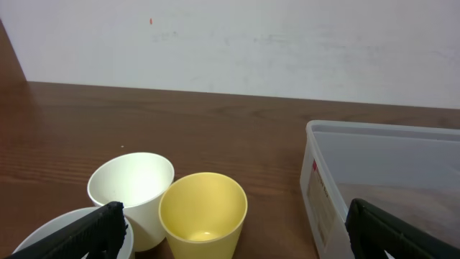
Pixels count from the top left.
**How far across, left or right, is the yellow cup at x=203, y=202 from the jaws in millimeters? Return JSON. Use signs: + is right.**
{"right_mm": -29}

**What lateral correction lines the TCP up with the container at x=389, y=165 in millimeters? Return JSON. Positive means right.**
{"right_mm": 226}

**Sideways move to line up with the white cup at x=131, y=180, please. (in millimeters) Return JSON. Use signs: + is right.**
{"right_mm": -111}

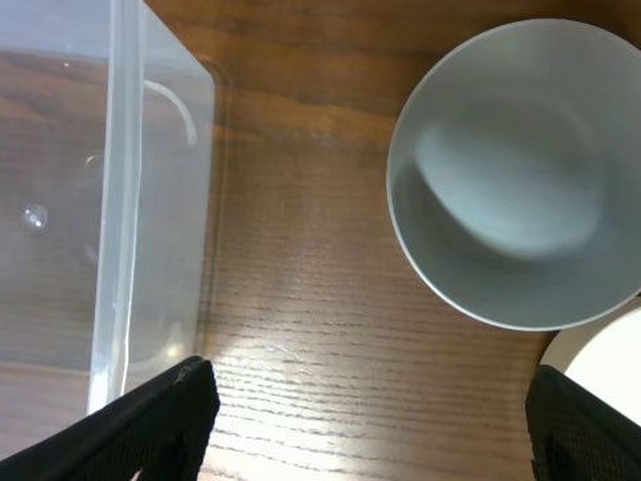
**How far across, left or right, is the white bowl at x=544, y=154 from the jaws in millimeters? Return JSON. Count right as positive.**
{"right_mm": 87}

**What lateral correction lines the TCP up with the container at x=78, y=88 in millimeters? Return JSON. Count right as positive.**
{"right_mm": -143}

